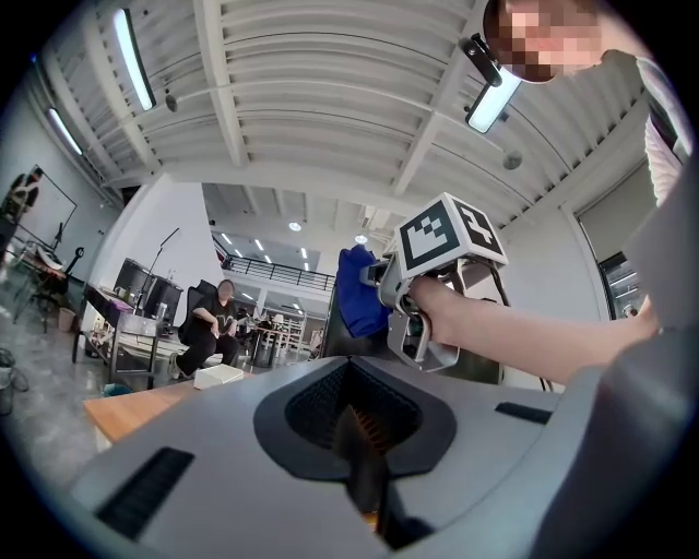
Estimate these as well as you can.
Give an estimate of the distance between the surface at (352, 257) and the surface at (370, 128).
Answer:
Around 1.71 metres.
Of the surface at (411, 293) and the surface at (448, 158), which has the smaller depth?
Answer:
The surface at (411, 293).
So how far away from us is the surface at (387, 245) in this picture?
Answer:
Around 6.46 metres.
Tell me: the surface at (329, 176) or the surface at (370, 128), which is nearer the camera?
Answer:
The surface at (370, 128).
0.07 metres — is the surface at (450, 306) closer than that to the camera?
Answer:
No.
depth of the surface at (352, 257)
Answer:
Around 0.27 metres.
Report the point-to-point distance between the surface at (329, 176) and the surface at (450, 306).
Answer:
Around 2.01 metres.
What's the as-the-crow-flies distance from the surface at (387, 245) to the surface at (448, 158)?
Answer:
Around 5.10 metres.
